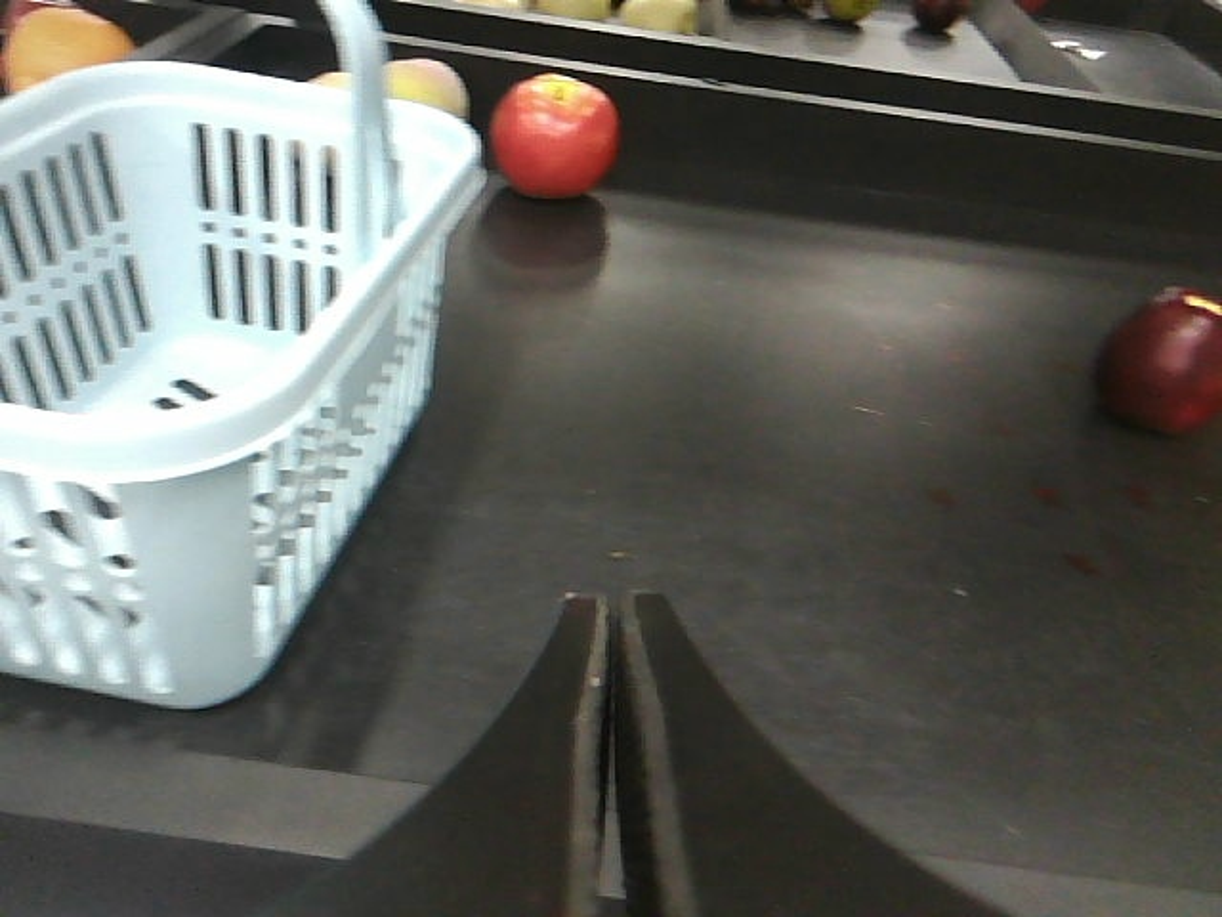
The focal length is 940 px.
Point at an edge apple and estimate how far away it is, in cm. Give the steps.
Location: (1165, 362)
Endpoints: (1158, 295), (1158, 432)
Apparent span = 432 - 295 = 137 px
True span: about 8.2 cm
Distance = focal length * true span / apparent span = 940 * 8.2 / 137 = 56.3 cm
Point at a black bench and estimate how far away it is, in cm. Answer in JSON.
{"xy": [802, 497], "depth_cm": 50.3}
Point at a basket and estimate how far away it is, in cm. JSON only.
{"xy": [193, 554], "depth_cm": 30.2}
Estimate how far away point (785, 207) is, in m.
0.82
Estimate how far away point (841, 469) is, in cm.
52.6
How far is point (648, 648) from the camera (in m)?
0.10
